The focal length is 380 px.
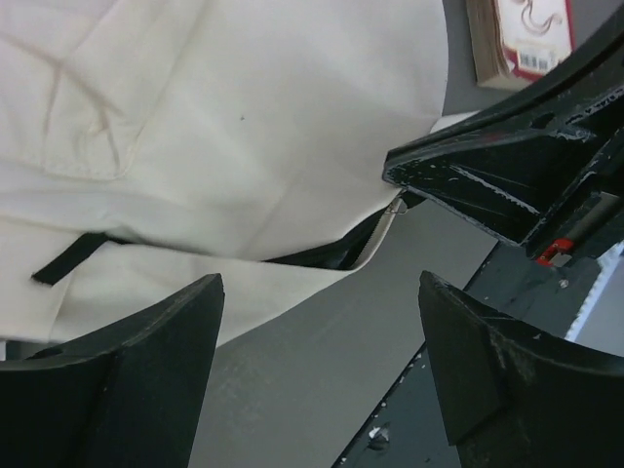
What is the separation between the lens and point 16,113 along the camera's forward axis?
179mm

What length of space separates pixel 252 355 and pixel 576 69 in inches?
9.06

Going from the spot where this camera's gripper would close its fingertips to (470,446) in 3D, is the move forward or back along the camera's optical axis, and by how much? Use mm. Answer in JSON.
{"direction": "back", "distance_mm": 52}

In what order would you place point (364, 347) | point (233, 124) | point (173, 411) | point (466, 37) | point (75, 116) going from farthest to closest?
point (466, 37)
point (364, 347)
point (233, 124)
point (75, 116)
point (173, 411)

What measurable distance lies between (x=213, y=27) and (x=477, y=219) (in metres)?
0.195

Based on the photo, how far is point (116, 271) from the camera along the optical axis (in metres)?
0.194

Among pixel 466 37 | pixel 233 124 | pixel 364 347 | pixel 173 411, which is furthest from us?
pixel 466 37

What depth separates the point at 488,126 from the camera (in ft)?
0.577

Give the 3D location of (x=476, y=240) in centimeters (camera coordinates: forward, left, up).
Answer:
(33.1, -13.9, -0.5)

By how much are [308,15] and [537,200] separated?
0.193 metres

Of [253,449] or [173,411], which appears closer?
[173,411]

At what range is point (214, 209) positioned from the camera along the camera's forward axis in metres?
0.234

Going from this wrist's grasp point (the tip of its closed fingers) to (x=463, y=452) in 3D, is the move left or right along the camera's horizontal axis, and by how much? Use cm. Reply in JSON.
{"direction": "right", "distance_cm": 3.9}

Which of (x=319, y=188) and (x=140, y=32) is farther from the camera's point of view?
(x=319, y=188)

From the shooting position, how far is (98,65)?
0.635 ft

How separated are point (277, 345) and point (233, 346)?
0.030 m

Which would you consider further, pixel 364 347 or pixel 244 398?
pixel 364 347

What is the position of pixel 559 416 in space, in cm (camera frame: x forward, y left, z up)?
(6.0, -3.9, -2.9)

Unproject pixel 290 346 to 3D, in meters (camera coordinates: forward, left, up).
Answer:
(0.260, 0.018, -0.076)

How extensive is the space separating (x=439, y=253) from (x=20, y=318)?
27.8cm

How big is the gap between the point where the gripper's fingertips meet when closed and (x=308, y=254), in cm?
9.2

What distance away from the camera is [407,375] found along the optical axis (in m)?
0.293

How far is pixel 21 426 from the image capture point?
5.5 centimetres

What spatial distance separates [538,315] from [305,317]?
8.98 inches

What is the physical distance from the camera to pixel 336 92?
264mm

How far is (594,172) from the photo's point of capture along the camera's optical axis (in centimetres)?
15.1

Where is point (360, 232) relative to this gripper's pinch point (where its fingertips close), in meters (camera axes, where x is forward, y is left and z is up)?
(0.086, -0.026, 0.020)
